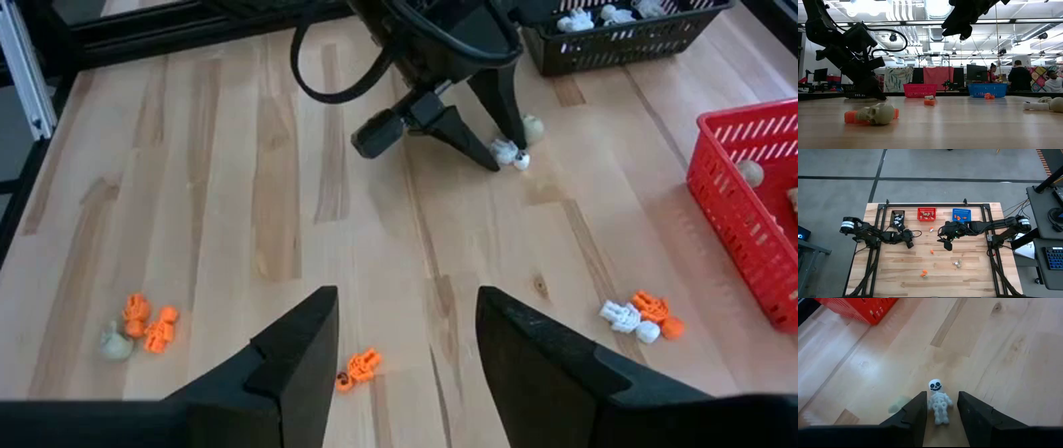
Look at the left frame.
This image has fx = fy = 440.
(1) The beige-grey trinket at pixel (533, 130), left or right of the fingertips, and how much (centimetres)? Just the number. Positive means left.
Solution: -12.0
(2) In the image, to point at the beige-grey trinket at pixel (533, 130), up or down for the end effector?
Solution: up
(3) How far forward, along the gripper's axis, is the beige-grey trinket at pixel (533, 130) from the tips of the jaws (centimetres)? Just the number.
Solution: 27.3
